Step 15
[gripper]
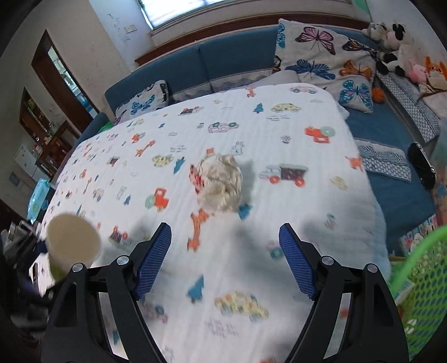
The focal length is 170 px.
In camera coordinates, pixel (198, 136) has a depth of twenty-eight centimetres.
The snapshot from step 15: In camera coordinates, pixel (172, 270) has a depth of seventeen centimetres.
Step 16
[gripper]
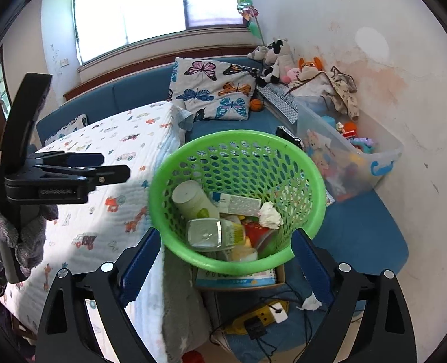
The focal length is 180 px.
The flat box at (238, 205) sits thirty-eight centimetres from the camera.
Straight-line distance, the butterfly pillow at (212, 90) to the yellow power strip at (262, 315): one hundred eighteen centimetres.
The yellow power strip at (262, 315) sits thirty-three centimetres from the camera.
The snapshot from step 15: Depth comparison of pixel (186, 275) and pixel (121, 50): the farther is pixel (121, 50).
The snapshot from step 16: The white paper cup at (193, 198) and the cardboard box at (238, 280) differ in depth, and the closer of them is the white paper cup.
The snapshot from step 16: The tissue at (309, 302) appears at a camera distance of thirty-four centimetres.
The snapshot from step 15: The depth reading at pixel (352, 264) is eleven centimetres.
